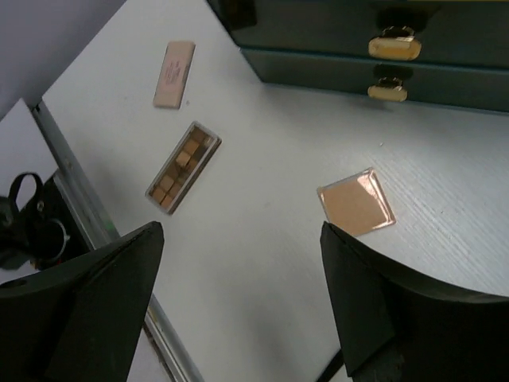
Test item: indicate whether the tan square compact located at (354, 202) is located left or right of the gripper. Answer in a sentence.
The tan square compact located at (354, 202) lies to the gripper's right.

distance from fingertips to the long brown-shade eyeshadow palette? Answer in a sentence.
The straight-line distance between the gripper tips and the long brown-shade eyeshadow palette is 12.5 inches.

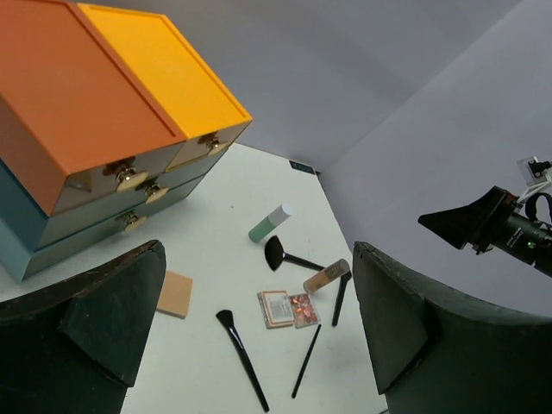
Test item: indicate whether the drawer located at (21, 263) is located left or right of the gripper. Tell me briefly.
The drawer located at (21, 263) lies to the gripper's left.

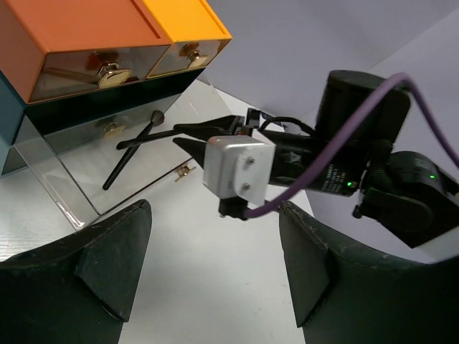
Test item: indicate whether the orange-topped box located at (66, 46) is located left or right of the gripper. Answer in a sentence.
The orange-topped box located at (66, 46) lies to the gripper's left.

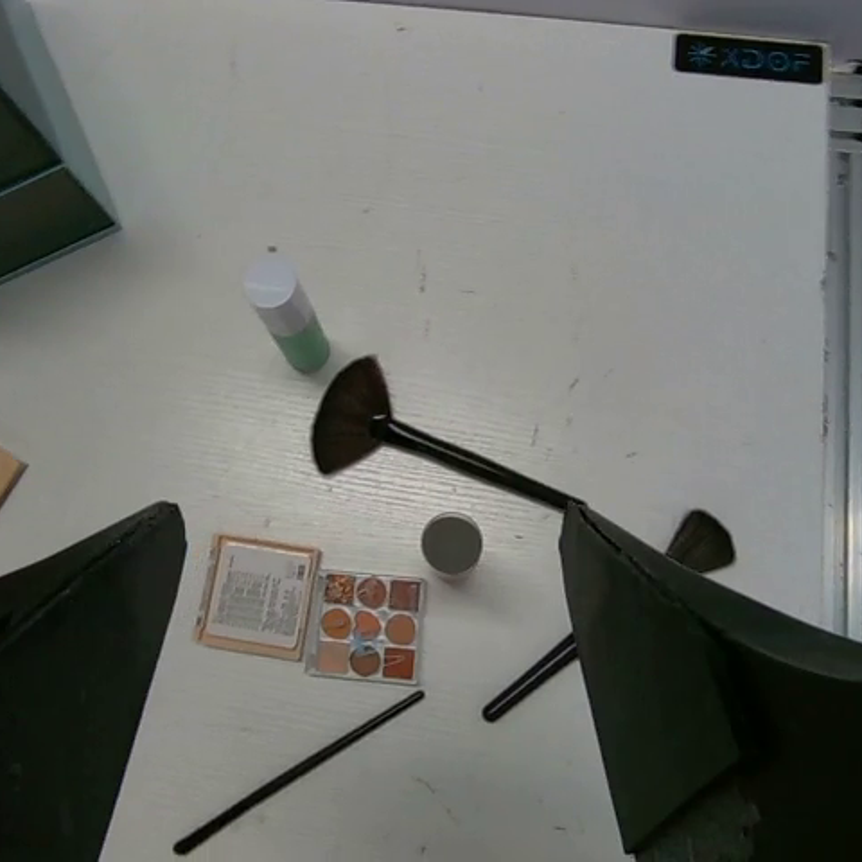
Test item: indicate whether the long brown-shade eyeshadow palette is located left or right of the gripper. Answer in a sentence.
The long brown-shade eyeshadow palette lies to the gripper's left.

